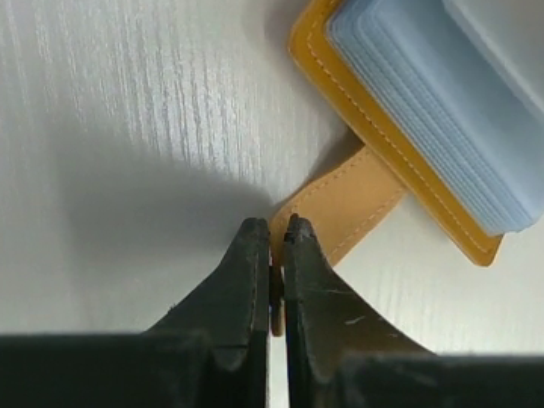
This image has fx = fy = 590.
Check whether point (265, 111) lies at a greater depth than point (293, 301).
yes
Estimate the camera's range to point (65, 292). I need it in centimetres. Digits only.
13.3
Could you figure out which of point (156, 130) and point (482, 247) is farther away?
point (482, 247)
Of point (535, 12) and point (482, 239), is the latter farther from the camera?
yes
